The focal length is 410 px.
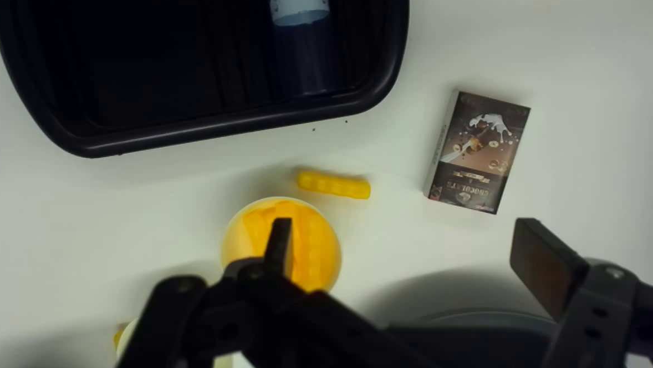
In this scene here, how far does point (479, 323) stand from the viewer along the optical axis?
282mm

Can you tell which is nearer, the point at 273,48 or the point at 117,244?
the point at 273,48

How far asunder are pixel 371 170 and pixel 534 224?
15.3 cm

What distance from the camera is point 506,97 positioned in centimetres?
28.1

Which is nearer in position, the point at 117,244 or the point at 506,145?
the point at 506,145

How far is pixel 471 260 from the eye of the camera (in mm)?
304

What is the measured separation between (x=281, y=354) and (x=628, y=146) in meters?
0.298

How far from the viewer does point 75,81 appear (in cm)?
28.0

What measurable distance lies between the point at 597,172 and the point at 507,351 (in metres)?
0.257

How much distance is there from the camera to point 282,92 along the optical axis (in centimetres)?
27.1

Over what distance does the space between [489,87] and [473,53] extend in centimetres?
2.6

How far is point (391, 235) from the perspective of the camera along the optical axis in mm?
302

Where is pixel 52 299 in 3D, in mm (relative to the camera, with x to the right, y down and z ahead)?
(-214, 90, 317)

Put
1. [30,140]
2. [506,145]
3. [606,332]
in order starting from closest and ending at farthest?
[606,332] → [506,145] → [30,140]

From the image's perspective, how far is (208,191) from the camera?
0.297 m

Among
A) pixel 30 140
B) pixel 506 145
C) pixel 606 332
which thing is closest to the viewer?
pixel 606 332

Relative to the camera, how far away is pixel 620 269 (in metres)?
0.118

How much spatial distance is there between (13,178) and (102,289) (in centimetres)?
10.4

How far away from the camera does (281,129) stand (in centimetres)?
28.7

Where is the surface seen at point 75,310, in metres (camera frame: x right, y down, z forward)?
(-0.197, 0.099, 0.318)

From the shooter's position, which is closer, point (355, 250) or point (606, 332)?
point (606, 332)

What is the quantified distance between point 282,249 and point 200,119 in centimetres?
16.1

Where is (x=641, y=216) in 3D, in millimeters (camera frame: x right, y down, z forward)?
(227, 23, 296)
